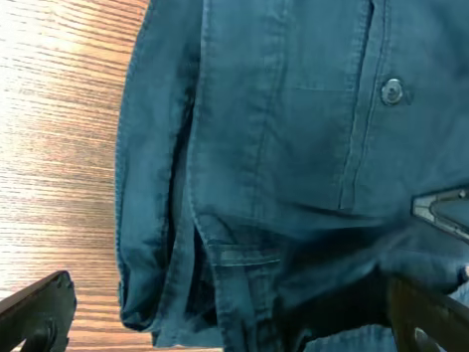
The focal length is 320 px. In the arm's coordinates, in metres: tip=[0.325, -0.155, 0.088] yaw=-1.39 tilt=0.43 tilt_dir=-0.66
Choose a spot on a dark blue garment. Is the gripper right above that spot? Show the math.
Dark blue garment: at (319, 104)
Spot straight below the gripper: (178, 206)
Gap right in the image: about 0.090 m
Gap up in the image: about 0.058 m
Image right, in the arm's axes = (cos(yaw), sin(yaw)) = (cos(-1.39), sin(-1.39)) = (0.180, -0.984)
Image up, in the arm's axes = (-sin(yaw), cos(yaw)) = (0.984, 0.180)
Move = gap right * image right + gap up * image up = 0.090 * (0.180, -0.984) + 0.058 * (0.984, 0.180) = (0.073, -0.078) m
Target = tip + move = (0.325, -0.155) + (0.073, -0.078) = (0.398, -0.233) m
Distance to move = sqrt(0.073^2 + (-0.078)^2) = 0.107 m
Lined up (within 0.02 m)? 0.107 >= 0.02, so no
